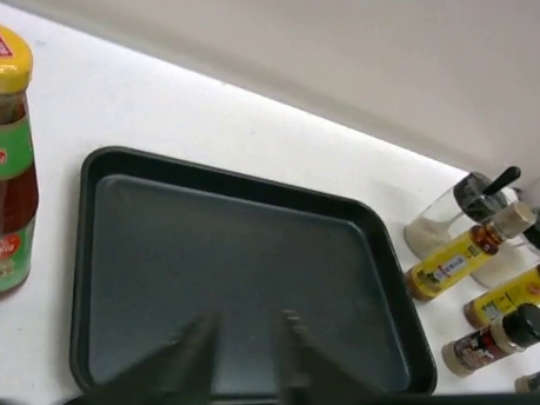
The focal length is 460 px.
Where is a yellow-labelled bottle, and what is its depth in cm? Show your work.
Position in the image: (457, 259)
Edge pixels: (459, 235), (480, 266)
Size in pixels = sqrt((480 - 459)^2 + (266 - 235)^2) = 37 px
Physical size ≈ 3.9 cm
Distance from the camera = focal length * physical size / size in pixels = 460 * 3.9 / 37 = 48.5 cm
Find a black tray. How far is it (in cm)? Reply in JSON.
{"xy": [185, 239], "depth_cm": 42.8}
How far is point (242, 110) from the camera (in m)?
0.58
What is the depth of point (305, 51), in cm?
59.7
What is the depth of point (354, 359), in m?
0.44
